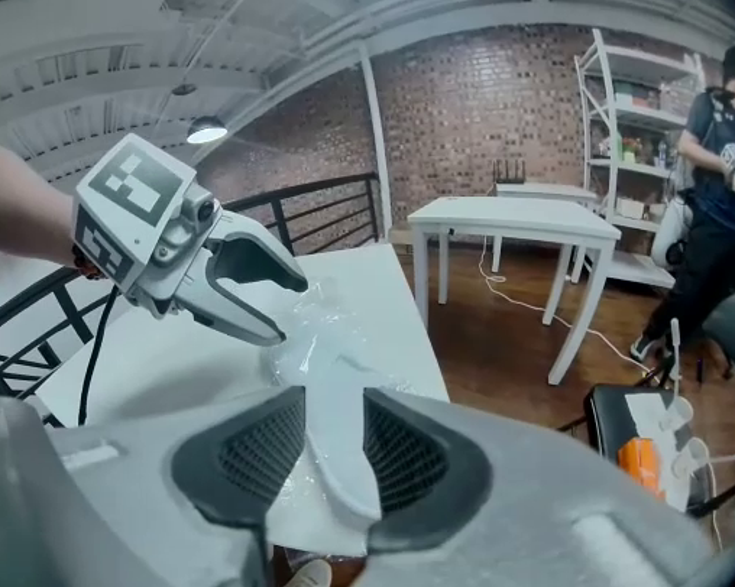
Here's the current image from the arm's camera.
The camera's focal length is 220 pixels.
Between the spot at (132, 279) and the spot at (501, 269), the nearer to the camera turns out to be the spot at (132, 279).
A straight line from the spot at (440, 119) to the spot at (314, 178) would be 1.9 metres long.
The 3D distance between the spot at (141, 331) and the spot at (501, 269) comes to 2.3 metres.
